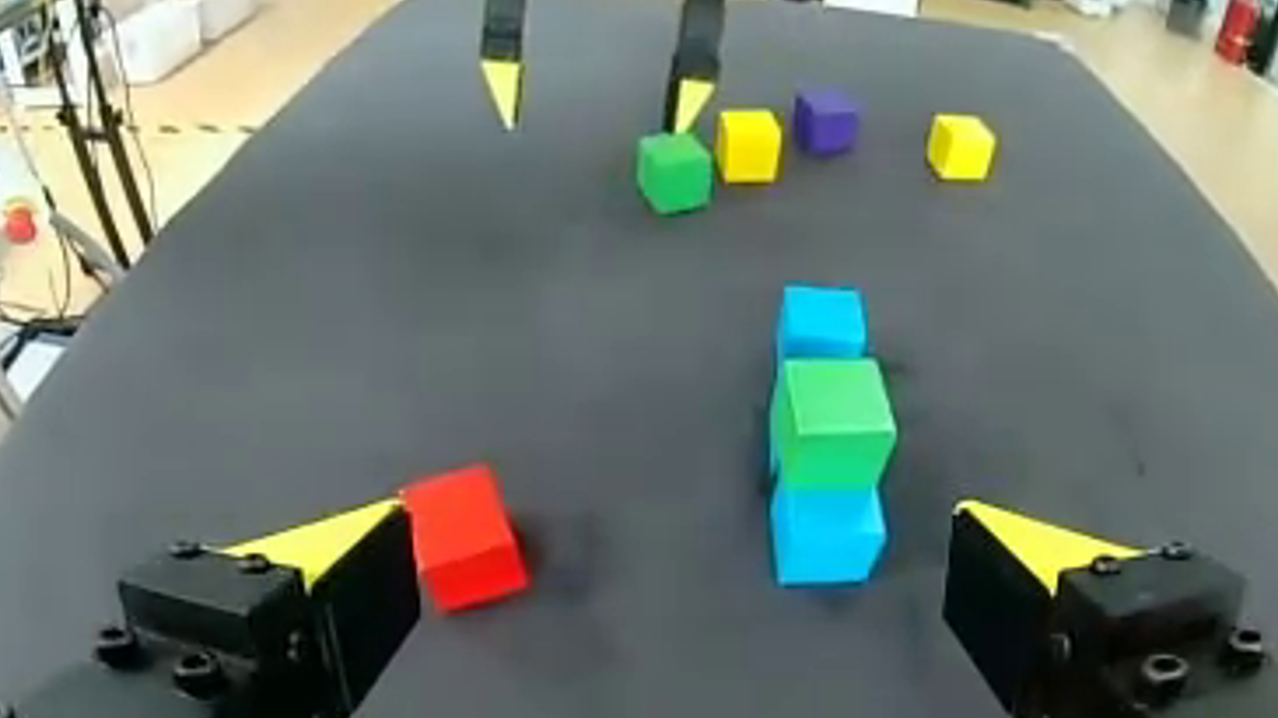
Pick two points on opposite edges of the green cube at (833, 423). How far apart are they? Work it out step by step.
Physical span ≈ 3.8 cm
Opposite edges: (833, 362), (833, 488)
Apparent span = 488 - 362 = 126 px
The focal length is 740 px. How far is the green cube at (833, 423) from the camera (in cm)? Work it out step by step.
Distance from the camera = focal length × physical span / apparent span = 740 × 3.8 / 126 = 22.3 cm
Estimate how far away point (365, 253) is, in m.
0.34
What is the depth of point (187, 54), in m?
2.45
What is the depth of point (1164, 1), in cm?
408.0
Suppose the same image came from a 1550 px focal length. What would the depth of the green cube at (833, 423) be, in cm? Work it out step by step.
Distance from the camera = focal length × physical span / apparent span = 1550 × 3.8 / 126 = 46.7 cm
